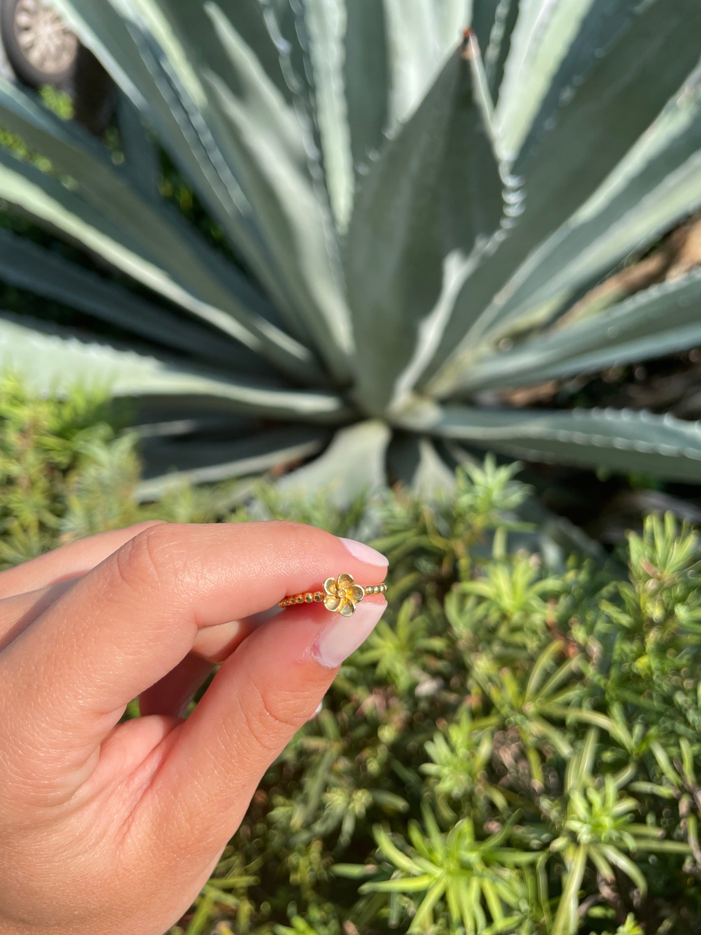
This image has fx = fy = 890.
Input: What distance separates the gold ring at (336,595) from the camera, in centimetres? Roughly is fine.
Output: Roughly 15 centimetres.
